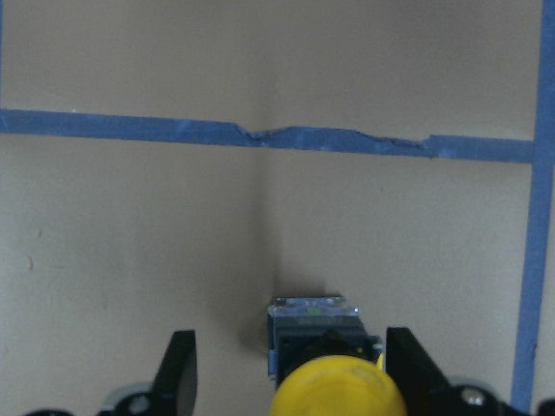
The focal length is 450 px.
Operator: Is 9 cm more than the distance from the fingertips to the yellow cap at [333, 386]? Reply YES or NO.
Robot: YES.
